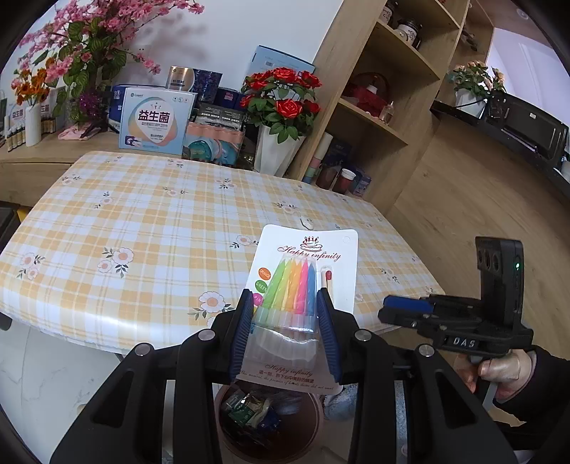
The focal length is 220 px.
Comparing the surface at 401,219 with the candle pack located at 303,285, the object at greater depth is the surface at 401,219.
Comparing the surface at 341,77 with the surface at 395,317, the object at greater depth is the surface at 341,77.
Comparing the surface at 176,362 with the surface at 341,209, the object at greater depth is the surface at 341,209.
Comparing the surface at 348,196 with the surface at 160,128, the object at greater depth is the surface at 348,196.
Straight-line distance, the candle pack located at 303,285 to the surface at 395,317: 4.8 in.
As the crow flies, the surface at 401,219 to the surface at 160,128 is 43.8 in.
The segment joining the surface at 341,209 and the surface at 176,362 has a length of 30.0 in.
